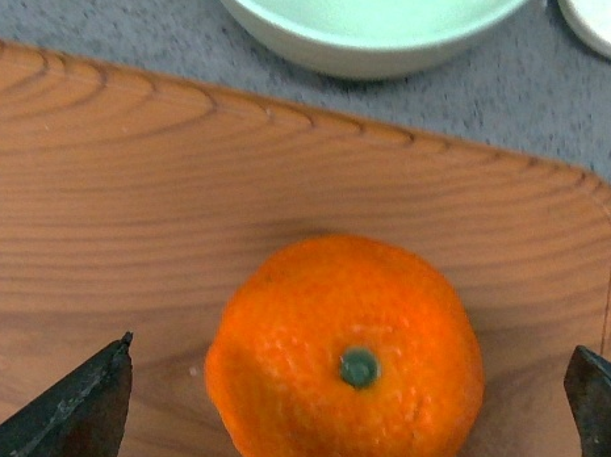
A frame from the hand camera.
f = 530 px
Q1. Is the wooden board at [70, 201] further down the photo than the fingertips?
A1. Nope.

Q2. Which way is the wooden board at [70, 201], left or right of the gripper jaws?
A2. Left.

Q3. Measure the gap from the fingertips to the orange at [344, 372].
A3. About 1.2cm.

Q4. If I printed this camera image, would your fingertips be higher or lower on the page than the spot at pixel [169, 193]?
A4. Lower.

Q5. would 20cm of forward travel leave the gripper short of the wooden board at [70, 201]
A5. Nope.

